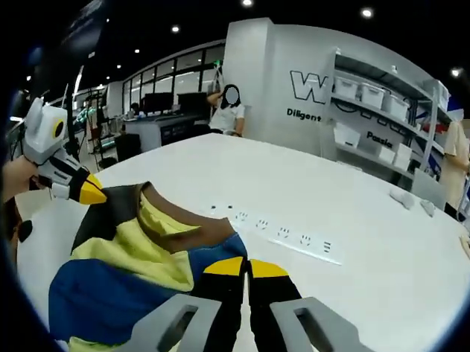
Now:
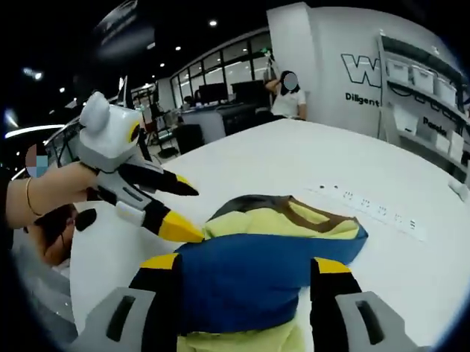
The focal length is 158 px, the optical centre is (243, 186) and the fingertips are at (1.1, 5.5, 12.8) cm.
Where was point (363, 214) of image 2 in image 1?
[255, 238]
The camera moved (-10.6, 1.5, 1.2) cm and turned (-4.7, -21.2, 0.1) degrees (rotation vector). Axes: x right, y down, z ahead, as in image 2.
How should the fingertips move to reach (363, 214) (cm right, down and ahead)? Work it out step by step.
Same point in image 1: (255, 238)
Lens distortion: too large to triangulate
Depth ~ 22.1 cm
Right of the camera ~ 21.6 cm
Down from the camera ~ 5.0 cm
From the fingertips = (right, down, depth) - fingertips = (21.6, 5.0, 22.1) - (1.1, 5.5, 12.8) = (20.5, -0.5, 9.3) cm
Would closing now pinch that exact spot? no
